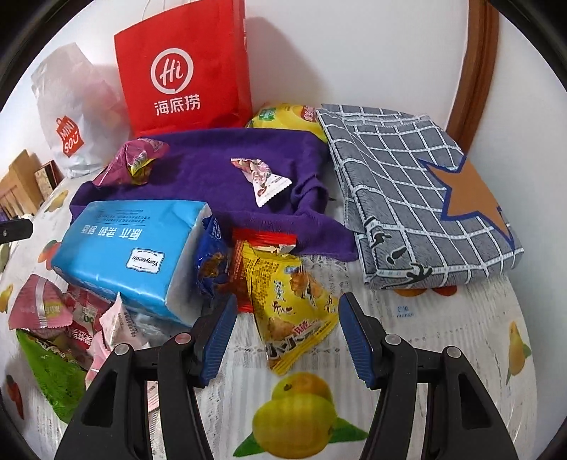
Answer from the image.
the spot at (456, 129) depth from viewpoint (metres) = 0.34
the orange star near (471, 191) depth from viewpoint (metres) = 0.23
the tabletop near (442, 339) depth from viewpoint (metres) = 0.14
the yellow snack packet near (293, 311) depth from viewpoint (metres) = 0.11
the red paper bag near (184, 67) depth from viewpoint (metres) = 0.23
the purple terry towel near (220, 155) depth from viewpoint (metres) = 0.31
